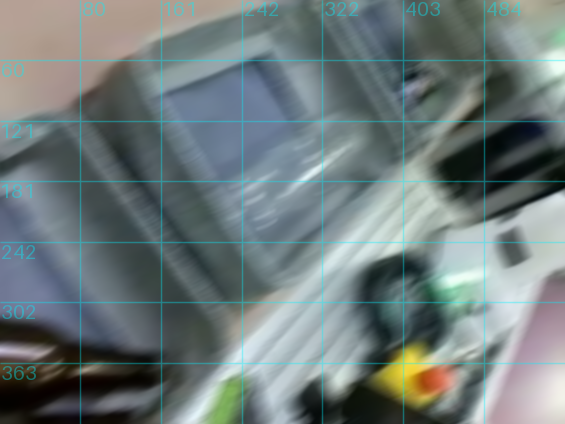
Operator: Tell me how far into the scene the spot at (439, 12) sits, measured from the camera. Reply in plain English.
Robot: Around 34 inches.
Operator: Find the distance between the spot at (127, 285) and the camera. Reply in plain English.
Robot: That's 17 inches.
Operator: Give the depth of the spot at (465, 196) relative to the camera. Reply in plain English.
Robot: I'd estimate 91 inches.
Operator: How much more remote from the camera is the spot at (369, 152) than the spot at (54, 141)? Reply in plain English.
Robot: Around 10 inches, I think.
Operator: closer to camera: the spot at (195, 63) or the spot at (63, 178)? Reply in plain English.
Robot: Going with the spot at (63, 178).
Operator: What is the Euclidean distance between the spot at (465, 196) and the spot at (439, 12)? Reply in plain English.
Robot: Looks like 61 inches.
